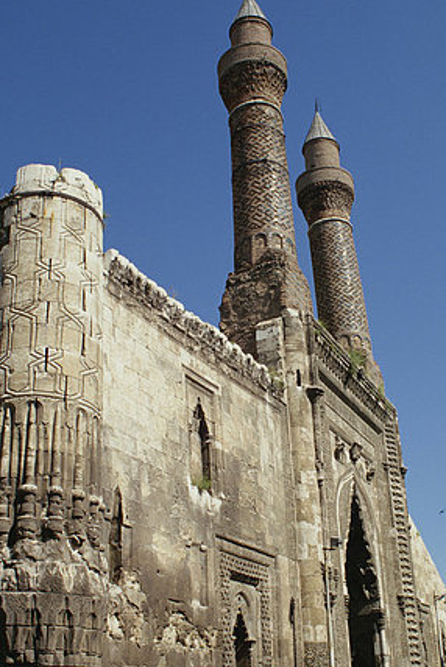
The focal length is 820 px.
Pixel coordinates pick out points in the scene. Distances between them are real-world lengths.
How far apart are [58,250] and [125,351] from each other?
5.65ft

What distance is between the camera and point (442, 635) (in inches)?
918

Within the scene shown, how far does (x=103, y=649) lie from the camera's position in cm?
818

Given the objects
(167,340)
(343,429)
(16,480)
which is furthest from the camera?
(343,429)

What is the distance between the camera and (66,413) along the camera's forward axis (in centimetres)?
811

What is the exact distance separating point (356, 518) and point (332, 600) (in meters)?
4.00

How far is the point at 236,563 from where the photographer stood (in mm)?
11753

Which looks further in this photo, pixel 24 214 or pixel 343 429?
pixel 343 429

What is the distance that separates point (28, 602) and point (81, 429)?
1787mm

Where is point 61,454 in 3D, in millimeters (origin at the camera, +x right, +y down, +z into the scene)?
(-1537, 1151, 7847)

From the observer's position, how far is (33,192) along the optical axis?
9.03 m

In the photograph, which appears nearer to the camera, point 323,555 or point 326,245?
point 323,555

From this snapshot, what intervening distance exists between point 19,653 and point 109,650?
5.47ft

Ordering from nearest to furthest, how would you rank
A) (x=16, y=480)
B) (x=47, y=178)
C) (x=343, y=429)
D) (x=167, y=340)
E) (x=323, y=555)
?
(x=16, y=480) < (x=47, y=178) < (x=167, y=340) < (x=323, y=555) < (x=343, y=429)

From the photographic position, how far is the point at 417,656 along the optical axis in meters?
18.8

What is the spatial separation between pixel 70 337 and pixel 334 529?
8.37 metres

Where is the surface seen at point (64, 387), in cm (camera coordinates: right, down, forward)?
(-158, 54, 823)

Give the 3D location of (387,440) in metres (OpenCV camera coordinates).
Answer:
(4.23, 2.75, 21.04)

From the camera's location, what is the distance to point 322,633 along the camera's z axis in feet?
43.7

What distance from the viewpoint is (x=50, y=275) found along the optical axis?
872 centimetres

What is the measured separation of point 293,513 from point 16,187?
773 cm

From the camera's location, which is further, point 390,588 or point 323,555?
point 390,588

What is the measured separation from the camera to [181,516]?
10.4 metres
